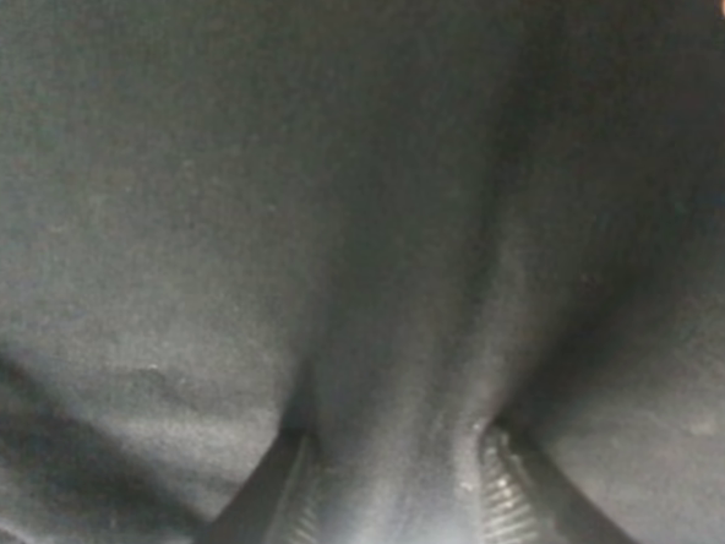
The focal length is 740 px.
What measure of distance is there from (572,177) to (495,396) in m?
0.040

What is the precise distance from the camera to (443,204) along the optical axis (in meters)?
0.116

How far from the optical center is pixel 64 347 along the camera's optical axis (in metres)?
0.133

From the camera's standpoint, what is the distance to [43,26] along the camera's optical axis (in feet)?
0.361

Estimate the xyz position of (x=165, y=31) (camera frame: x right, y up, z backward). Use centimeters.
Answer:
(-2.9, 3.5, -10.9)

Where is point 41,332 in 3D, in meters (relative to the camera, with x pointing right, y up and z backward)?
(-0.057, -0.011, -0.132)

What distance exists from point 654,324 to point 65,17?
0.101 m

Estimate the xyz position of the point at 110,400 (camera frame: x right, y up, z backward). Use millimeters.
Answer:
(-46, -23, -136)

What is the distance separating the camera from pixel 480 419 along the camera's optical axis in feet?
0.426

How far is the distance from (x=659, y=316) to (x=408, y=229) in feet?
0.137

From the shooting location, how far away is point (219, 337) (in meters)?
0.129

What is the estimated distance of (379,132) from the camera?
113mm

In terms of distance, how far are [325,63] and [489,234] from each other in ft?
0.119

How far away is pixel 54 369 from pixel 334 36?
78mm

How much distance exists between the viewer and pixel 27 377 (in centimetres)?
13.5

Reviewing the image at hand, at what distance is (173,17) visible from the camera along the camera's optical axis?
108mm

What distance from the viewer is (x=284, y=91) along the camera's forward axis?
4.39 inches

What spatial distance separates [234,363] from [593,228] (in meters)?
0.064
